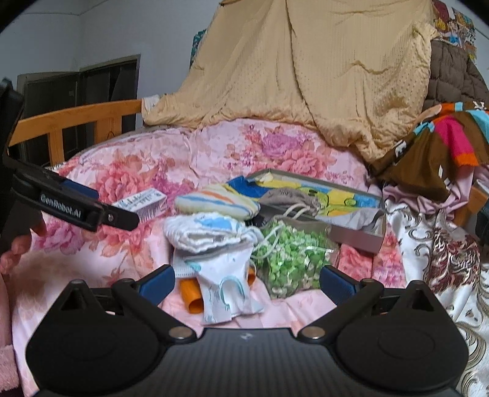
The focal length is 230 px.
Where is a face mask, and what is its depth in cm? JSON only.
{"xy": [223, 289], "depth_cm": 22.6}
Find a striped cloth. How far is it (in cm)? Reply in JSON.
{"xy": [214, 204], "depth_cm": 31.2}
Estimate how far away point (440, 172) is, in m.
0.40
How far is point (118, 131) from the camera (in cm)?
69.1
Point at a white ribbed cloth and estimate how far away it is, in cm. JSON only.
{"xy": [211, 232], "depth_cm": 26.8}
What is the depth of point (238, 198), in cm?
35.5
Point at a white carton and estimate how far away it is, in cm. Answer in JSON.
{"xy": [141, 203], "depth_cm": 39.1}
